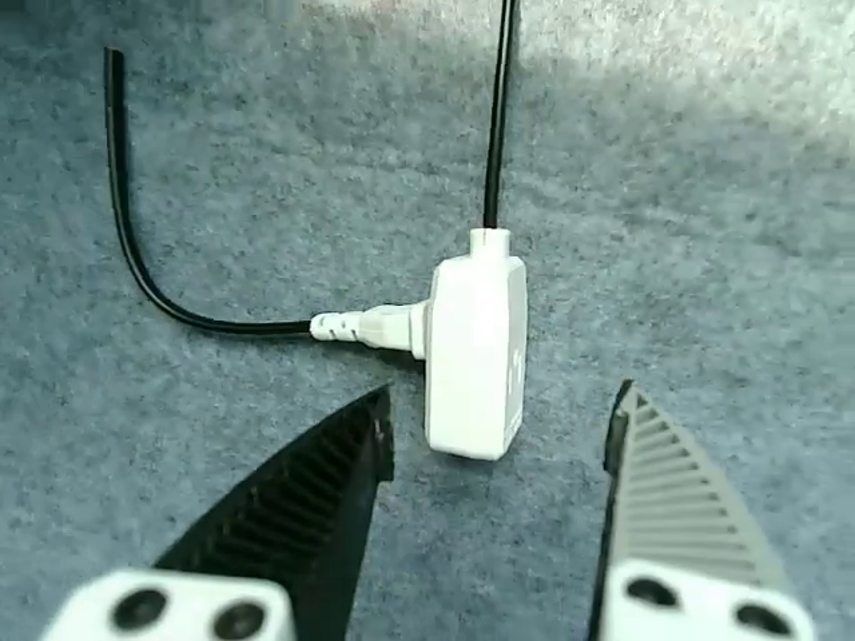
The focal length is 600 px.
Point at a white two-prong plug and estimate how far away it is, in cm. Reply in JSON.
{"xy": [468, 330], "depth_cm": 14.0}
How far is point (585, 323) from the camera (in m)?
0.16
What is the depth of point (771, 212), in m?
0.15
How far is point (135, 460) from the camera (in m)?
0.20
